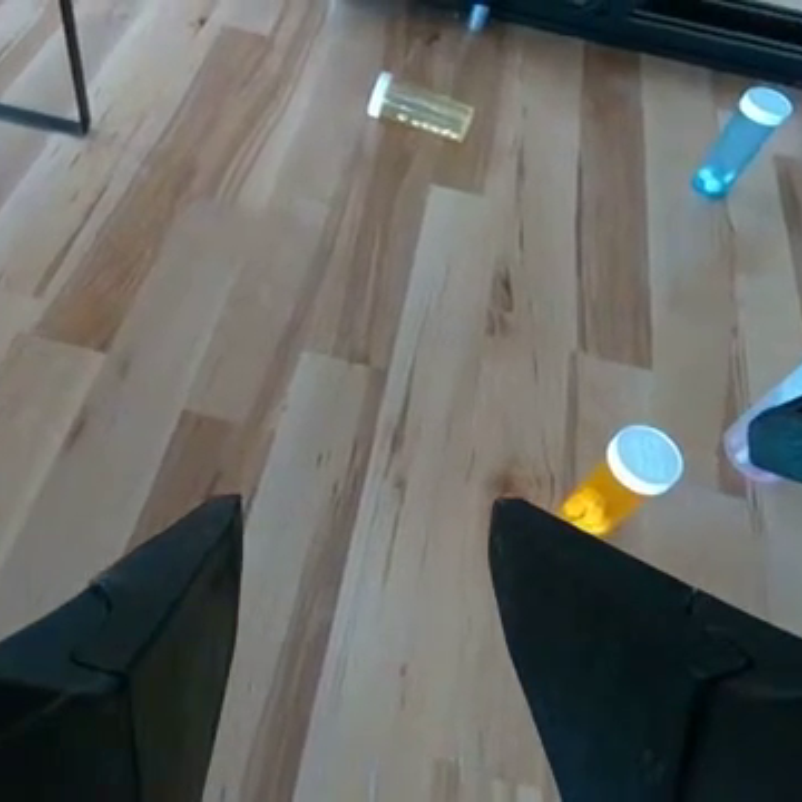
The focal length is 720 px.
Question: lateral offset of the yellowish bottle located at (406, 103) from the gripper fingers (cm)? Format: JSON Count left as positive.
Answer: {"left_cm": -4.6}

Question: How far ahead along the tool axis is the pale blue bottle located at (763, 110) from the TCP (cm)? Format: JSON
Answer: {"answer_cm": 33.7}

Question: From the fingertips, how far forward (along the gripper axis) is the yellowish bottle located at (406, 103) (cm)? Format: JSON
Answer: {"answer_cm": 38.9}

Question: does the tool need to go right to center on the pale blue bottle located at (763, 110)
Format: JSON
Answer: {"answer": true}

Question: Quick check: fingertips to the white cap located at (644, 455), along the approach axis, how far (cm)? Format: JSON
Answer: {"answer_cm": 15.1}

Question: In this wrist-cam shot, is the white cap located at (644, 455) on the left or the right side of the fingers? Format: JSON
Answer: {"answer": "right"}

